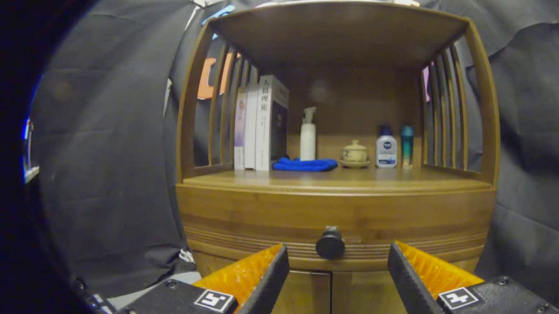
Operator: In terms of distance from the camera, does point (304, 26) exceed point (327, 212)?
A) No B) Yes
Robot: B
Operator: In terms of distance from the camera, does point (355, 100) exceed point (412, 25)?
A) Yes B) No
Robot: A
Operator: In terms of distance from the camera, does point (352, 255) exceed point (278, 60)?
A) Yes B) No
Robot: B
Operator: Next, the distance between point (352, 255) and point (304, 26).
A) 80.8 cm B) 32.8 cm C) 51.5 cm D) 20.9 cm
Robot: C
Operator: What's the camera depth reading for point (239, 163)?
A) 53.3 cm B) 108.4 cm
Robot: A
